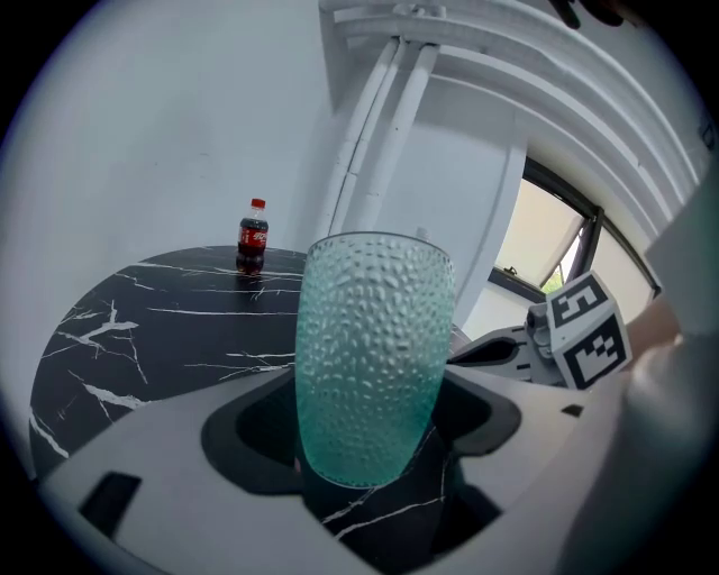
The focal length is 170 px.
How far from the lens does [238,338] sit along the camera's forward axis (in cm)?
17.9

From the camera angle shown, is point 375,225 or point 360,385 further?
point 375,225

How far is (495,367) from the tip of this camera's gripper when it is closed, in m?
0.136

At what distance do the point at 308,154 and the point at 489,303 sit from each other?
1491 millimetres

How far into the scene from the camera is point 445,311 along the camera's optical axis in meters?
0.084

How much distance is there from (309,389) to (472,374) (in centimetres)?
9.2

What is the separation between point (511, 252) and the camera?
109.0 centimetres

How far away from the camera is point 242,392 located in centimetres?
6.1

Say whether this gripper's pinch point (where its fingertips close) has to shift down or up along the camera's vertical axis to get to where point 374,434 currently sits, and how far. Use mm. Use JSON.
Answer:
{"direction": "down", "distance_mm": 20}

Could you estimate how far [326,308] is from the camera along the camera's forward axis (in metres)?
0.078

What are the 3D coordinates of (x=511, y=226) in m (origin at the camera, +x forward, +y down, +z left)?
(1.023, -0.473, -1.172)

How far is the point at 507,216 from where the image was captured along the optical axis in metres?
0.665

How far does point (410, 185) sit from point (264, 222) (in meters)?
0.723

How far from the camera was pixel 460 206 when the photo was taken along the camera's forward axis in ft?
2.383

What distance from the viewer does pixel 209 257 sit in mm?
340

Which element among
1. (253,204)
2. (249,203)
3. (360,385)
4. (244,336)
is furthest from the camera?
(249,203)

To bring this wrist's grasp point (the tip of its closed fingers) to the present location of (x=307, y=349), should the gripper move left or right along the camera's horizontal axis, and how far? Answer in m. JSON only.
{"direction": "left", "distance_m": 0.035}

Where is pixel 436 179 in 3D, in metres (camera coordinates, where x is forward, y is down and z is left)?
(0.718, -0.536, -0.373)

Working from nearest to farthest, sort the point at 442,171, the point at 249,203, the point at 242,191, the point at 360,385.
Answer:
1. the point at 360,385
2. the point at 242,191
3. the point at 249,203
4. the point at 442,171

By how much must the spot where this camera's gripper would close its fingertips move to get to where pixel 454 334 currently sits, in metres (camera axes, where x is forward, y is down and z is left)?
(0.275, 0.065, -0.225)

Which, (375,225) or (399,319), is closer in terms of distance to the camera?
(399,319)

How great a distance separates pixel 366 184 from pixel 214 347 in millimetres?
726

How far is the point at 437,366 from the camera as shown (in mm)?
82

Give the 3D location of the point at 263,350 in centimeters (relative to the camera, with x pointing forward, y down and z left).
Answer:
(17.8, 7.7, 11.6)

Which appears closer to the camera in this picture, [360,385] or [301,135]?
[360,385]

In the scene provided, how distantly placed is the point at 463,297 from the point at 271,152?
3.869ft

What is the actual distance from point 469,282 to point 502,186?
1.750ft
